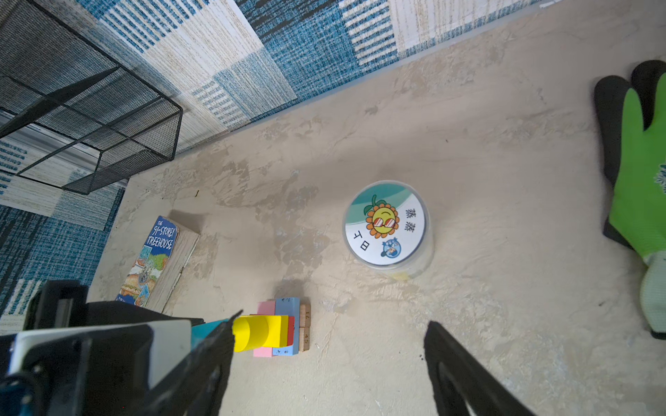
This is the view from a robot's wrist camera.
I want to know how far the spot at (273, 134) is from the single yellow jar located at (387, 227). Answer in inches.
14

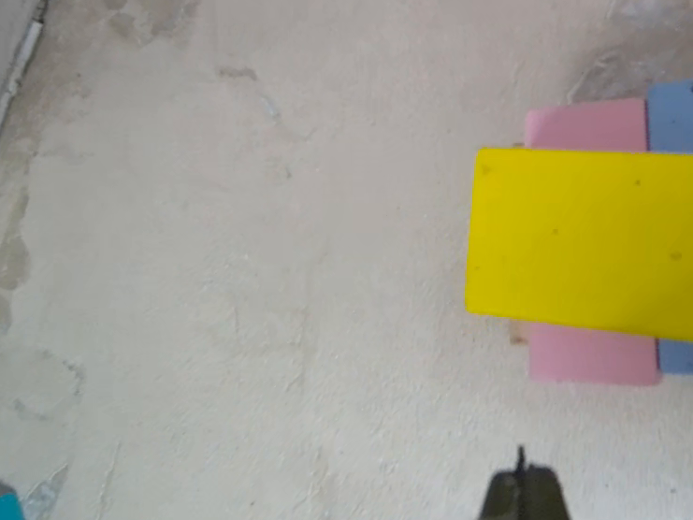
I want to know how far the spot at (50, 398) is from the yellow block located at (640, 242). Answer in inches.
9

